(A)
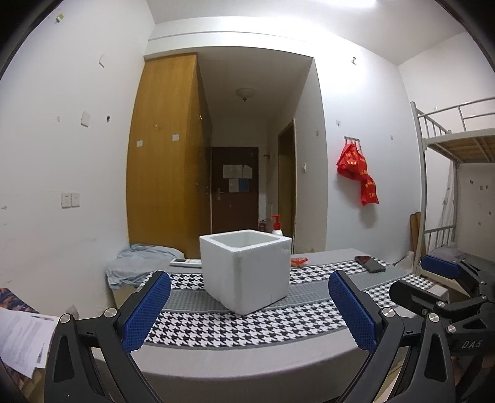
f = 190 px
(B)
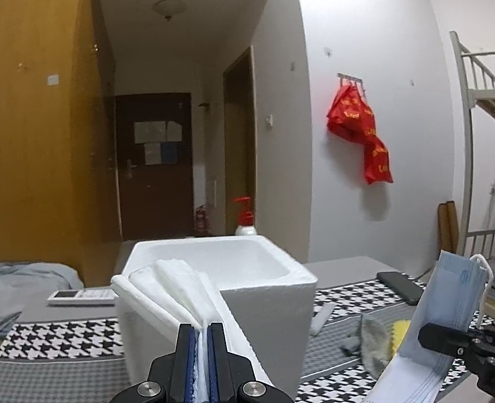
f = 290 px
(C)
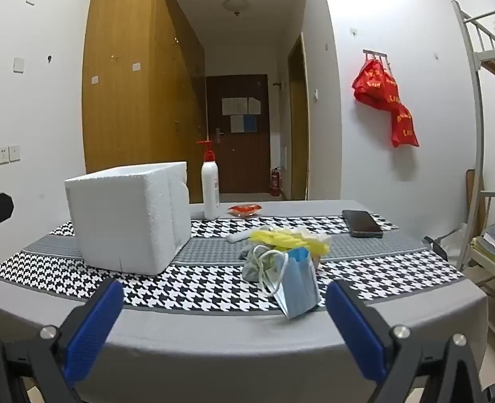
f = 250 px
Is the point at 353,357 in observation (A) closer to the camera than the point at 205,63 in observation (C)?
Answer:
yes
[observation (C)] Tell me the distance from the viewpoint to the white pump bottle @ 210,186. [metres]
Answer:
0.60
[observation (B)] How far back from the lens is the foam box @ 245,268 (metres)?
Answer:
0.38
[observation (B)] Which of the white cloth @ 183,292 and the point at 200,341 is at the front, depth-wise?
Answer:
point at 200,341
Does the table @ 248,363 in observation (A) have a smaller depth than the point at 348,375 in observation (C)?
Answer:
no
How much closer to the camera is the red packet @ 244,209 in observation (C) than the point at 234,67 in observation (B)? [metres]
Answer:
2.01
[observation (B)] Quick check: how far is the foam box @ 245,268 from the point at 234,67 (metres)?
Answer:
2.67
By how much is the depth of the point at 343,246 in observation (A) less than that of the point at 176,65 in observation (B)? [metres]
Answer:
2.11
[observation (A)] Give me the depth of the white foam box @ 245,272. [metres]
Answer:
0.38
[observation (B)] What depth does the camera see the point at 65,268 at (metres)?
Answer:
1.23
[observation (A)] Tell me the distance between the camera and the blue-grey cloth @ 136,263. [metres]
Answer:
1.25
